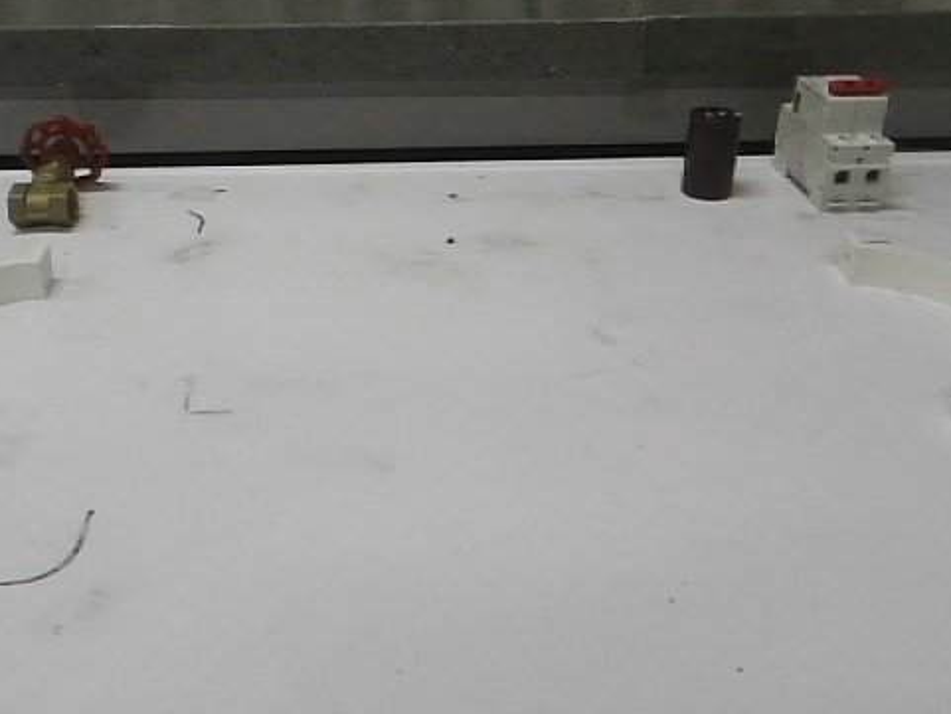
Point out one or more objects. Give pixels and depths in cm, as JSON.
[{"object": "brass valve red handwheel", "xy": [62, 151], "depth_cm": 60.0}, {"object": "dark brown cylindrical coupling", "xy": [710, 133], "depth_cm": 57.6}]
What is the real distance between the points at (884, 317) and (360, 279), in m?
0.257
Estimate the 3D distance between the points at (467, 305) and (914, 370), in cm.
20.1
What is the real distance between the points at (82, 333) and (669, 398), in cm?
27.1
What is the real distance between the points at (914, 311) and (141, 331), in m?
0.374
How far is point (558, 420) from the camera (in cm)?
39.6
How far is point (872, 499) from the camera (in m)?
0.350
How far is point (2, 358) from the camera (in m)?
0.445
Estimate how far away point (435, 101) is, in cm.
65.6
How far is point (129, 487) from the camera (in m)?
0.361
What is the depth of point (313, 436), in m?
0.388
